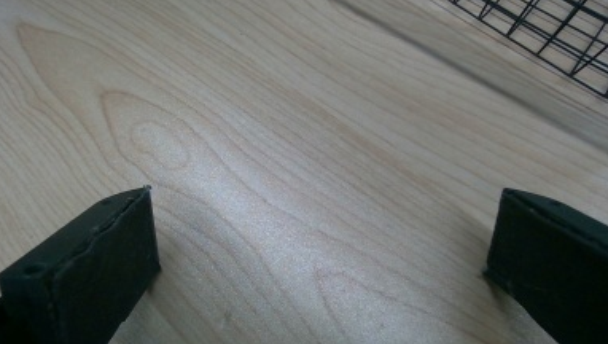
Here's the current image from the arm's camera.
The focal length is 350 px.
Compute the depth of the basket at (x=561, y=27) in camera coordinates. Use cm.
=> 13.2
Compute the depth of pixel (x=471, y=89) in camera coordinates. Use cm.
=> 12.6
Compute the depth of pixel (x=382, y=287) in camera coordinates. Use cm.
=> 9.3
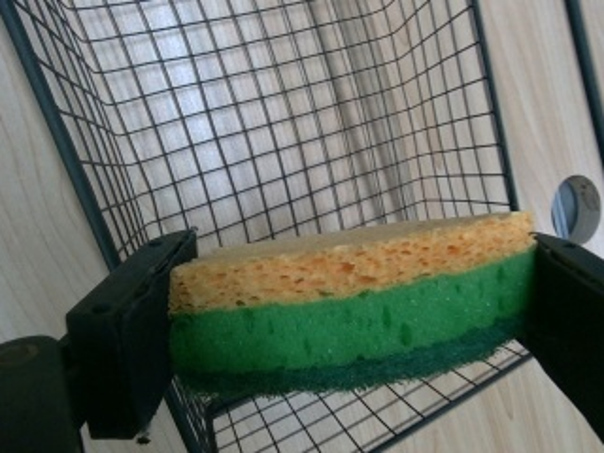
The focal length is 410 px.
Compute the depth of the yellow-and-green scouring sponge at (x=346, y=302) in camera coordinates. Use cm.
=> 6.7
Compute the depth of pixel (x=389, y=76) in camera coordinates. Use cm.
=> 21.9
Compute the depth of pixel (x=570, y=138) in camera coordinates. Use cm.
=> 26.8
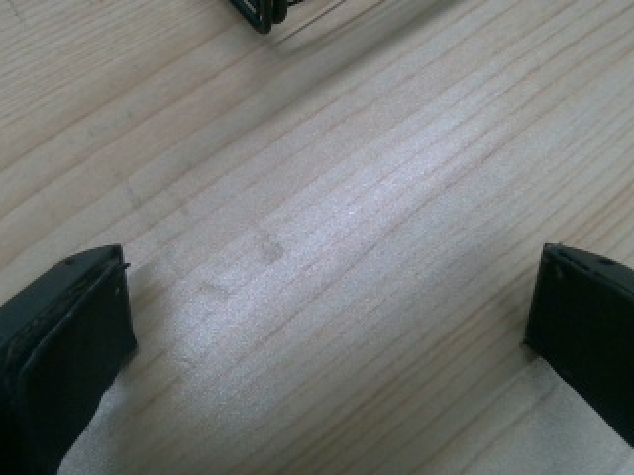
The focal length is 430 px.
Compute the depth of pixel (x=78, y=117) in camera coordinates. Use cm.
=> 11.2
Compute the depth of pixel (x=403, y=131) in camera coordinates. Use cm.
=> 11.7
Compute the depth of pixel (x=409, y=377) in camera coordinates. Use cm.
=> 9.9
